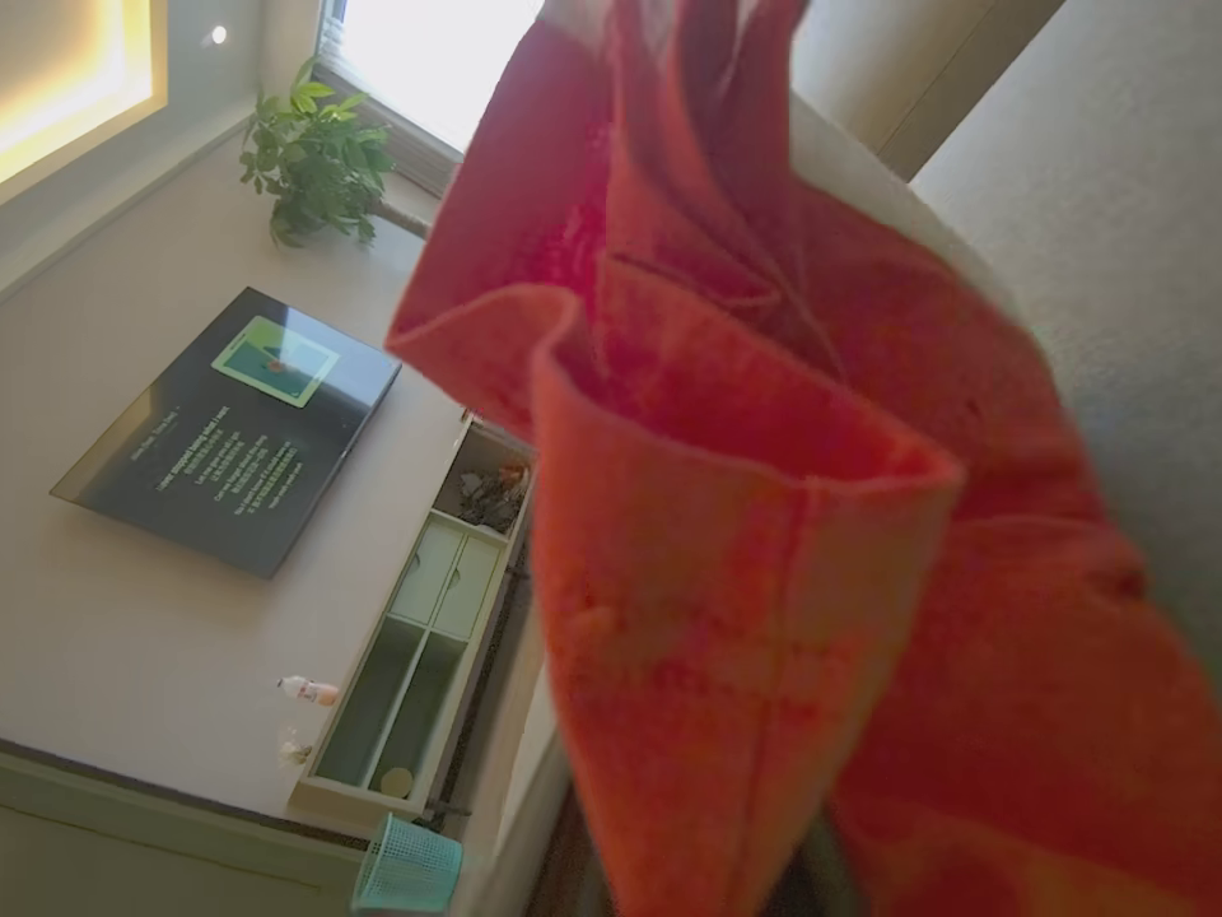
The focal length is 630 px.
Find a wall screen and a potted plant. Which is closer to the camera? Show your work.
Wall screen: at (233, 426), depth ≈ 231.9 cm
Potted plant: at (317, 161), depth ≈ 294.3 cm
Depths: 231.9 < 294.3
Closer to the camera: wall screen
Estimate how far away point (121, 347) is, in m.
2.344
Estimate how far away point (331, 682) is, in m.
2.083
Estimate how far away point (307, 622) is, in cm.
214.6
